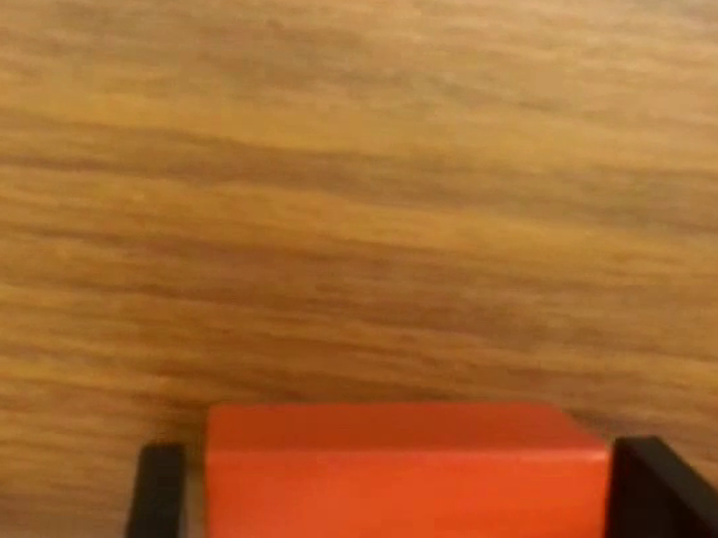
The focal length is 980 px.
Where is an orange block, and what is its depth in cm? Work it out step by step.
Location: (398, 512)
Edge pixels: (207, 514), (604, 514)
Apparent size = 604 - 207 = 397 px
True size ≈ 5.8 cm
Distance from the camera = focal length × true size / apparent size = 980 × 5.8 / 397 = 14.3 cm
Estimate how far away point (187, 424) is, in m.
0.171
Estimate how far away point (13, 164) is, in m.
0.161
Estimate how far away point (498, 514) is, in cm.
14.3
